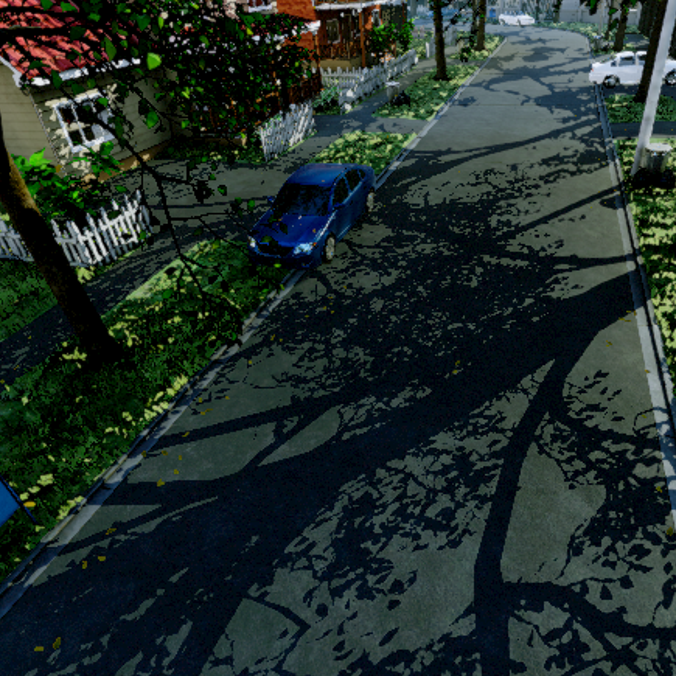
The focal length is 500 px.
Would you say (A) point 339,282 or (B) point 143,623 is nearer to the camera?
(B) point 143,623

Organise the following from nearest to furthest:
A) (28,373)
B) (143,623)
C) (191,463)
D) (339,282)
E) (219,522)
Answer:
(143,623), (219,522), (191,463), (28,373), (339,282)

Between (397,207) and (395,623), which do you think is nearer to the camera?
(395,623)

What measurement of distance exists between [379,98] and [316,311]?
1885 cm

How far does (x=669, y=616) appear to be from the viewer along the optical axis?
180 inches

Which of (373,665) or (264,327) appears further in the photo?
(264,327)

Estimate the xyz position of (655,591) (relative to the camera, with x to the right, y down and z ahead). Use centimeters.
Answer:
(315, 250, 476)

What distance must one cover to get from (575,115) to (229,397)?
61.5 ft

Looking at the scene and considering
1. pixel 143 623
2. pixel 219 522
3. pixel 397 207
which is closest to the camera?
pixel 143 623

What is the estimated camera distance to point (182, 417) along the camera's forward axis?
305 inches

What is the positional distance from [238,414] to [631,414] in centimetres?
558

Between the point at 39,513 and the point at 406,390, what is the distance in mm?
4798

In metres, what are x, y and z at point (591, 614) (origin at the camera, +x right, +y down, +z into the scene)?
(2.45, 2.64, 4.71)

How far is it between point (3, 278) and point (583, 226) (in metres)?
13.1

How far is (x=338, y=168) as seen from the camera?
11739 millimetres

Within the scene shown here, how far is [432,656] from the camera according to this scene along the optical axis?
4697 millimetres

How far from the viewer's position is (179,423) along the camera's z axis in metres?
7.65

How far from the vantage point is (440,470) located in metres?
6.28

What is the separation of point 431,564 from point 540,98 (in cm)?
2313

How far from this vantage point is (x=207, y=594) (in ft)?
18.2

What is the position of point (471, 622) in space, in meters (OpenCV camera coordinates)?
(1.31, 2.71, 4.86)

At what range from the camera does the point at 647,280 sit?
8.91m

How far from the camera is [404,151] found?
56.4 ft
